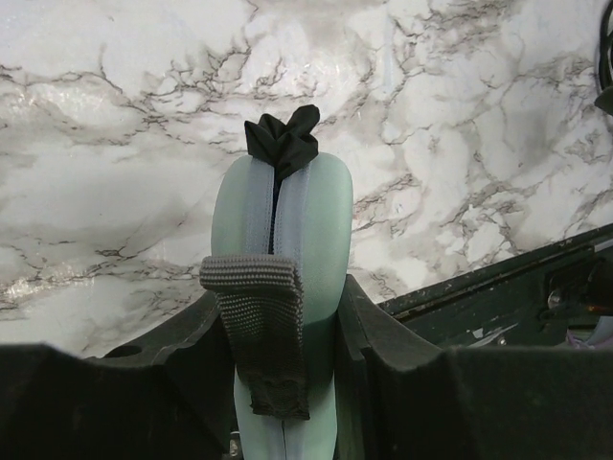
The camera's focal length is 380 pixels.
sensor-to-spot at pixel (525, 250) distance: 446 millimeters
measured depth of the spot at pixel (415, 126): 335 millimeters
the spot at pixel (534, 139) depth value: 411 millimeters
the spot at pixel (177, 182) depth value: 256 millimeters
camera range to the spot at pixel (38, 309): 234 millimeters
the spot at pixel (96, 57) depth estimate: 220 millimeters
spatial distance the spot at pixel (415, 126) to the spot at pixel (519, 314): 292 millimeters
the spot at pixel (519, 314) distance from viewpoint: 467 millimeters
